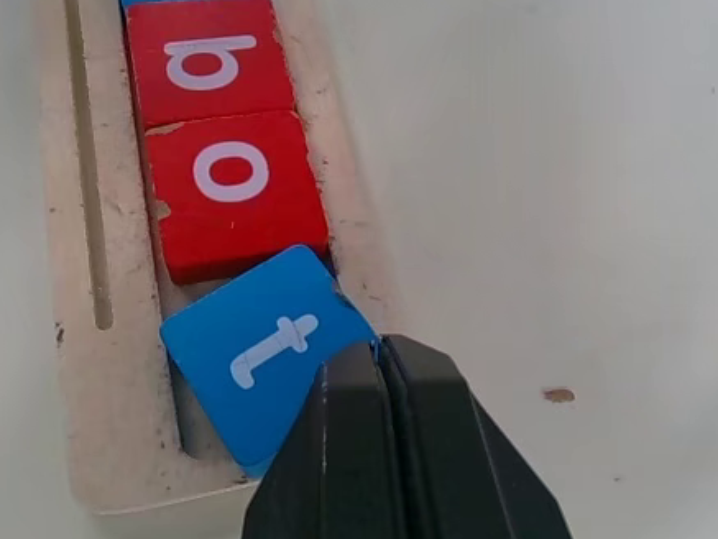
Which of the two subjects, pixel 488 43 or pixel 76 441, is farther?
pixel 488 43

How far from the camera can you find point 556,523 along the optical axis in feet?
0.21

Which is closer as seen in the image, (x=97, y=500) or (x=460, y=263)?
(x=97, y=500)

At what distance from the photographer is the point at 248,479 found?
0.331 feet

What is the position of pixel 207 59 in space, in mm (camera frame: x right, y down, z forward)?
(-30, -41, 128)

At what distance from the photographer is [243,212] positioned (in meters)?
0.12

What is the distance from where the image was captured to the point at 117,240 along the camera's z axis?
117 mm

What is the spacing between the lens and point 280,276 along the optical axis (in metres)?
0.11

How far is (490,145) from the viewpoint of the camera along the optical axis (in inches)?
5.90

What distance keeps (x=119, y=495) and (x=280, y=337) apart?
3.5 cm

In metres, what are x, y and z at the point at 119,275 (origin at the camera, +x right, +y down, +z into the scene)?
(-0.042, 0.001, 0.114)

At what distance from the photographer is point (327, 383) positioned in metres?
0.08

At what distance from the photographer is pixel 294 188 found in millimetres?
119

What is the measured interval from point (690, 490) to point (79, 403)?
112mm

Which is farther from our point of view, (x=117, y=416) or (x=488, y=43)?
(x=488, y=43)

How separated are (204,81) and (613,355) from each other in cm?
9.8

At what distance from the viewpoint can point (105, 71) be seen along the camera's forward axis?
132 millimetres

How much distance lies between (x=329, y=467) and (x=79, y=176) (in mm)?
86

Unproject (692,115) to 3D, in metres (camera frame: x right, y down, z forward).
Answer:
(0.082, -0.038, 0.162)

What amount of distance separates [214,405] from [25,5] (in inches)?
4.40

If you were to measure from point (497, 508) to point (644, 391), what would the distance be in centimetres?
8.1
